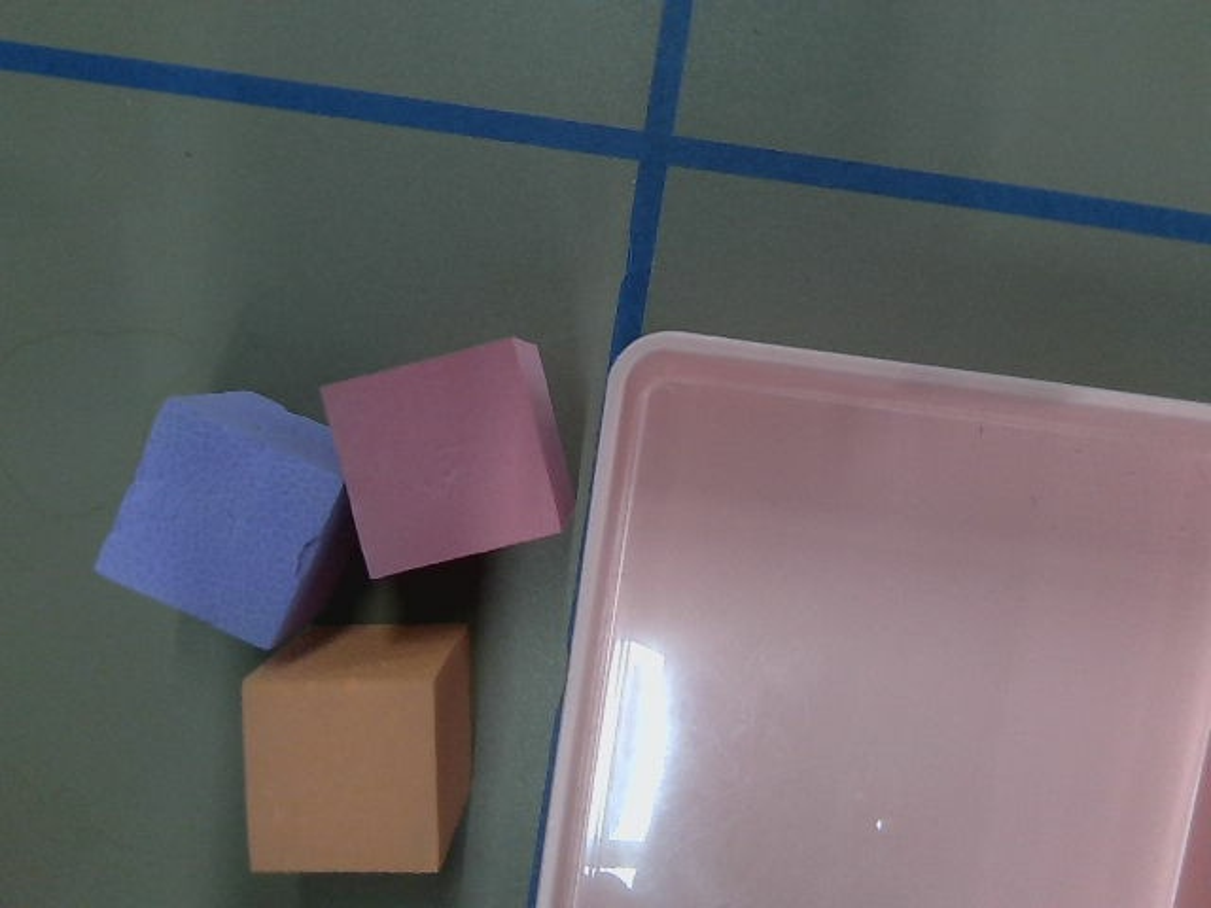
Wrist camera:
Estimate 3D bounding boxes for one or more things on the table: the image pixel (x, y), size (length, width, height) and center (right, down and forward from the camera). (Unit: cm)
- blue cube: [235, 517], [6.4, 6.3, 5.7], [-11.3, 1.8, 29.2] cm
- orange cube: [358, 738], [6.4, 6.3, 5.8], [-7.9, 9.5, 29.8] cm

